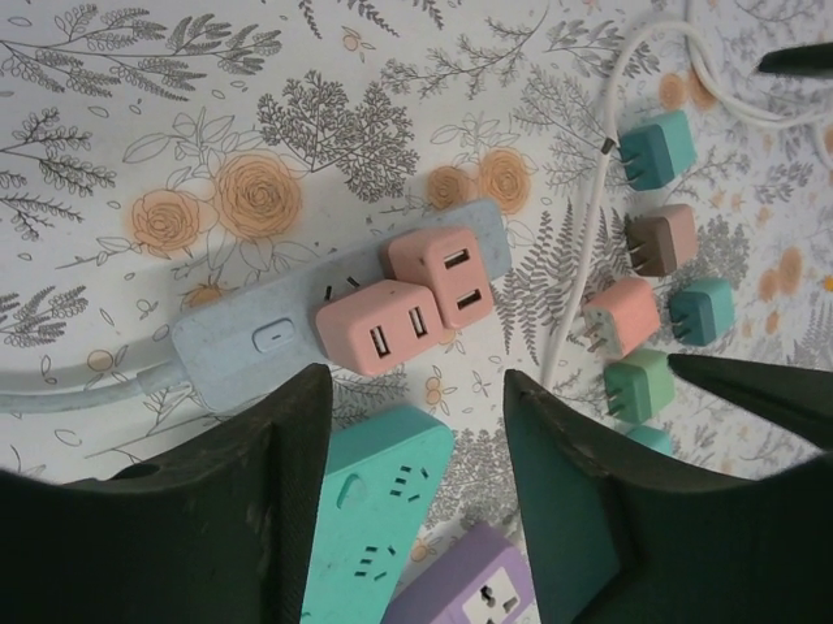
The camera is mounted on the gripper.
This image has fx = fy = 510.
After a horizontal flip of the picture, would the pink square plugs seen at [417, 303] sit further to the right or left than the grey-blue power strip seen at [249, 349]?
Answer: Left.
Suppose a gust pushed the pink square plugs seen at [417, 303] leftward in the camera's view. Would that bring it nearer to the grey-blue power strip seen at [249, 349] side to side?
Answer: Yes.
